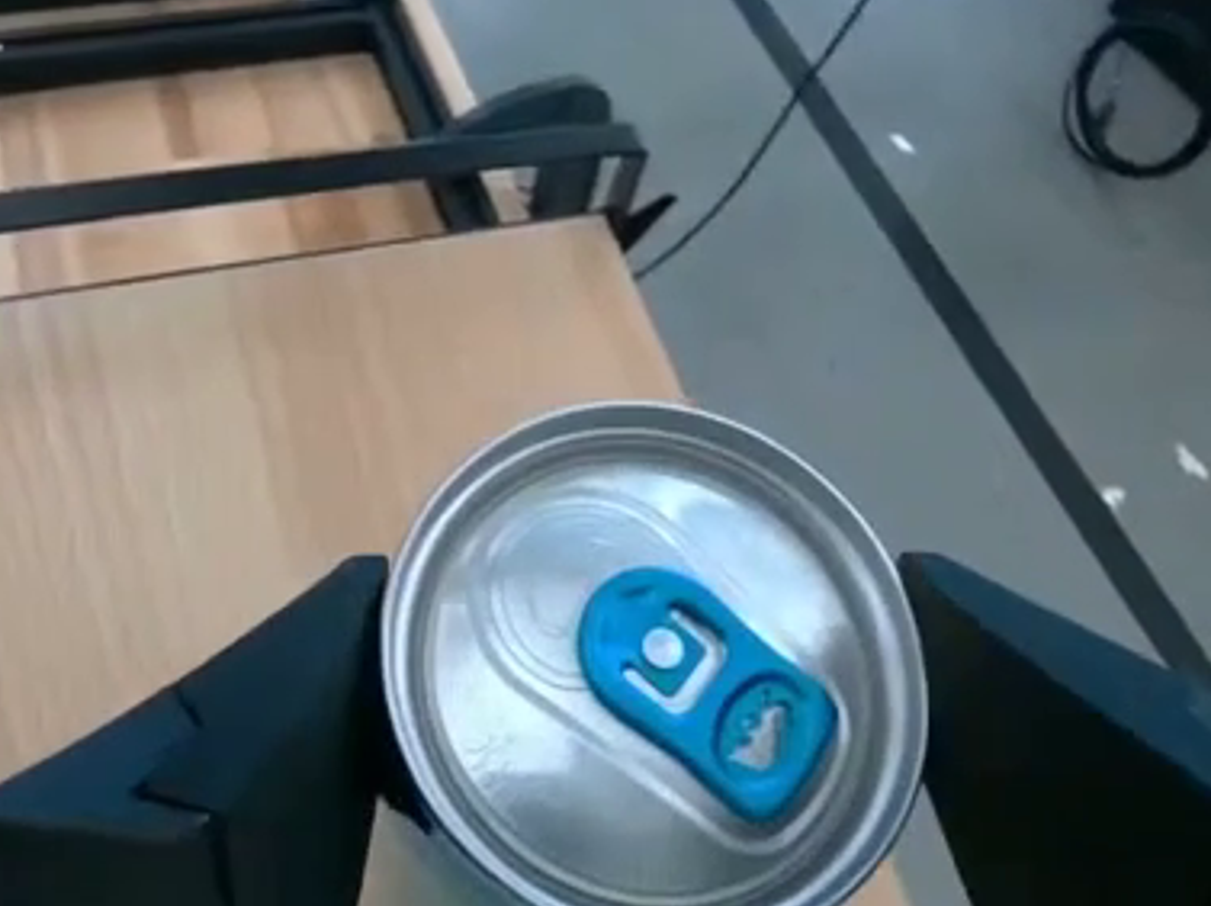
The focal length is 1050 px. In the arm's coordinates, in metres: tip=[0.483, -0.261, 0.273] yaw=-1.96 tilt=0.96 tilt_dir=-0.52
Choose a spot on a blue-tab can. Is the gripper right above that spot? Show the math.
Blue-tab can: pixel (647, 676)
Where the gripper would land: (659, 594)
Offset right in the image ≈ -0.002 m
Offset up in the image ≈ -0.011 m
Image right, in the arm's axes = (cos(yaw), sin(yaw)) = (cos(-1.96), sin(-1.96)) = (-0.379, -0.925)
Image up, in the arm's axes = (-sin(yaw), cos(yaw)) = (0.925, -0.379)
Move = offset right × image right + offset up × image up = -0.002 × (-0.379, -0.925) + (-0.011) × (0.925, -0.379) = (-0.009, 0.006) m
Goal = tip + move = (0.483, -0.261) + (-0.009, 0.006) = (0.474, -0.255) m
Length of the move = √((-0.009)² + 0.006²) = 0.011 m
Lined up (within 0.02 m)? 0.011 < 0.02, so yes
